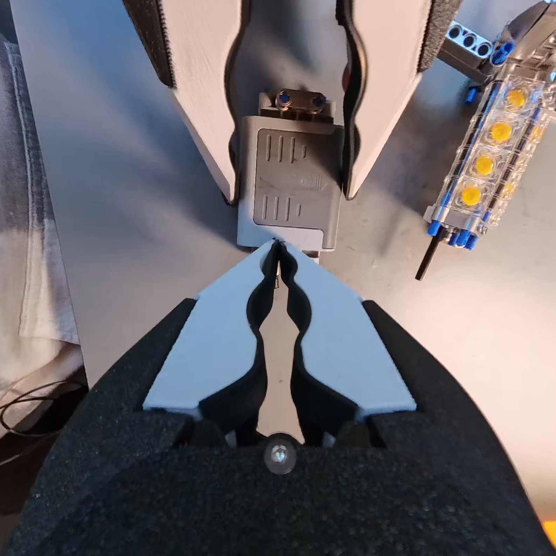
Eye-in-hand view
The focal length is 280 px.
pixel (485, 306) observed depth (cm) ... 20.9
pixel (307, 234) depth value (cm) ... 15.1
depth at pixel (144, 77) (cm) ... 15.5
pixel (103, 349) depth estimate (cm) ... 19.4
